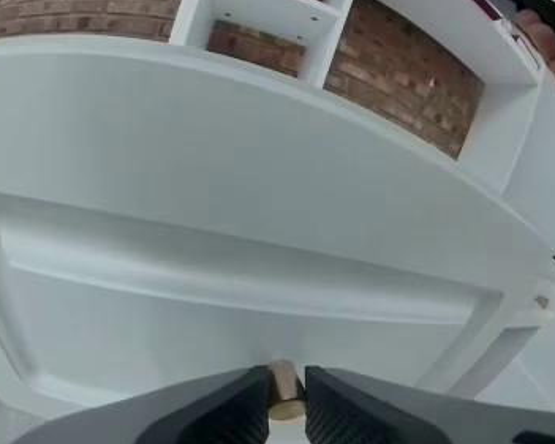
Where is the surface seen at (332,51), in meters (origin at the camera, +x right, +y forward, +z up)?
(0.107, 0.424, 0.342)

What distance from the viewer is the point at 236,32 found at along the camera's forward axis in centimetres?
61.9

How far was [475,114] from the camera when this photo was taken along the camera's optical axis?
30.27 inches

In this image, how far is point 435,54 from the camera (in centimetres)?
72.0

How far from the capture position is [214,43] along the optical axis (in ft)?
2.038

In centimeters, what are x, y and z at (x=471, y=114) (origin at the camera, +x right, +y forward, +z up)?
(83.3, 83.4, 49.1)

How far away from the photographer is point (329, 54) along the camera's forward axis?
0.426m

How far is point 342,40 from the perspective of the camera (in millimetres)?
673

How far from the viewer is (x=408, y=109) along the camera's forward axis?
79.5 cm

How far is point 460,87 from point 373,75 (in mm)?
423

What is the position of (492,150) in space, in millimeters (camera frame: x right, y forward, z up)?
(774, 685, 281)

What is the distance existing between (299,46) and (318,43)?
20.1cm

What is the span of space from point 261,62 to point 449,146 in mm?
818

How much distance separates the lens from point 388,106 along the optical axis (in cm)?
78.2

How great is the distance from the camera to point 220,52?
637mm

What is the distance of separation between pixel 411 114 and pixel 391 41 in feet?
0.893
